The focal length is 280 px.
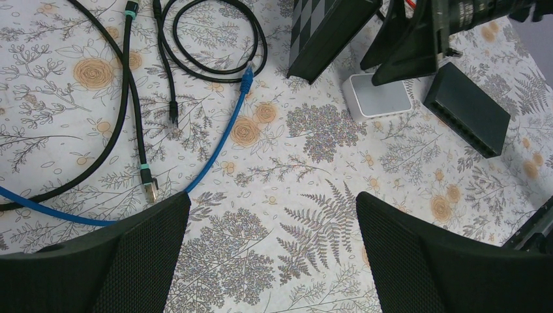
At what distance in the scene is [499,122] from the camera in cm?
50.1

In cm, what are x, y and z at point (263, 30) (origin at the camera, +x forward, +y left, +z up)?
(40.9, 2.2, 18.9)

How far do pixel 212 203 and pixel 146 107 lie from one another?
135 mm

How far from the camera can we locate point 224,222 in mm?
320

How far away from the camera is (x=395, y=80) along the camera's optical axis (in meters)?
0.373

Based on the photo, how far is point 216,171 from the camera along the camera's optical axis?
0.332m

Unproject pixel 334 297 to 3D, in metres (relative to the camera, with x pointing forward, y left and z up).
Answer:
(0.340, -0.069, -0.167)

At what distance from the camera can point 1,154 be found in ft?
0.875

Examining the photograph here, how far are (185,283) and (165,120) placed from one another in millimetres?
181

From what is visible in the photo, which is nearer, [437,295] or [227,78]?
[437,295]

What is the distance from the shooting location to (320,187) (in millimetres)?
373

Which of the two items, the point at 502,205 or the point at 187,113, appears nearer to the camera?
the point at 187,113

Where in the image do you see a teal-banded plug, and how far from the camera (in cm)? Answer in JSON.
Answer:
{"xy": [149, 184], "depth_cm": 29.1}

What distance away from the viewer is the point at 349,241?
367 millimetres

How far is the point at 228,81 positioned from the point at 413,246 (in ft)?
1.061

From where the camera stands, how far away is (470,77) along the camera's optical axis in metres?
0.549

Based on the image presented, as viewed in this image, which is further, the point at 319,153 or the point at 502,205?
the point at 502,205

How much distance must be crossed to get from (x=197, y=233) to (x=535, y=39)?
866mm
